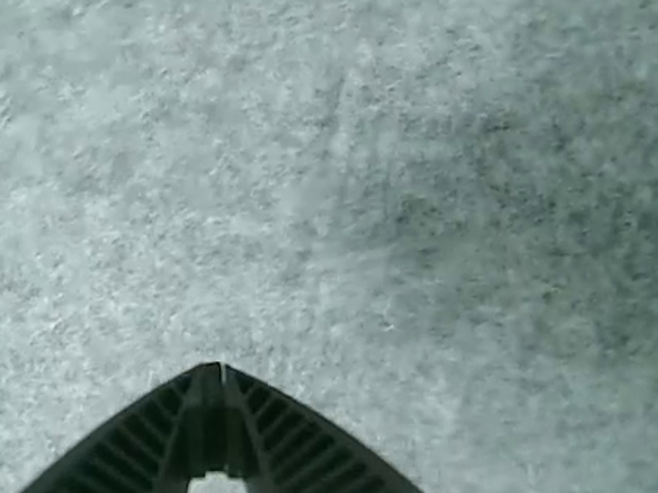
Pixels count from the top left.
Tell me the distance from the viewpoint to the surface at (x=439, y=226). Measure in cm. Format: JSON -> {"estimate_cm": 19.1}
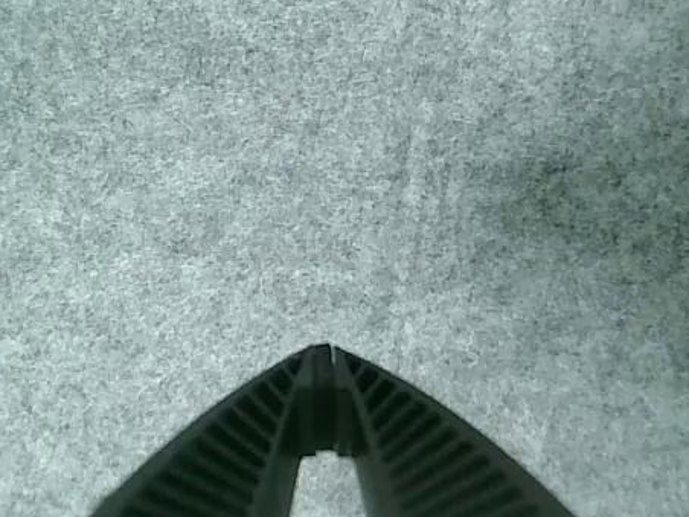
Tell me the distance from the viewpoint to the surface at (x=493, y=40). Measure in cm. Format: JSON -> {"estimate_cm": 18.9}
